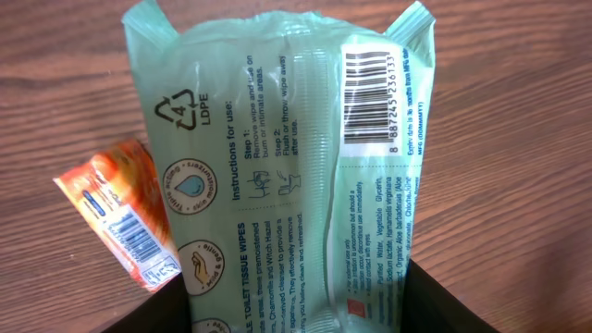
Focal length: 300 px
What's the camera depth reading for pixel (413, 64)? Reply in plain English.
Measured from the camera, pixel (413, 64) is 7.7cm away.
Which is closer: pixel (190, 169), pixel (98, 68)? Reply in plain English.
Checking pixel (190, 169) against pixel (98, 68), the one with less depth is pixel (190, 169).
which is deeper pixel (191, 169) or pixel (451, 121)
Reply in plain English.
When pixel (191, 169) and pixel (451, 121) are compared by camera distance, the farther is pixel (451, 121).
distance from camera to pixel (33, 43)? Reply in plain English.
The estimated depth of pixel (33, 43) from the camera is 16.3cm.
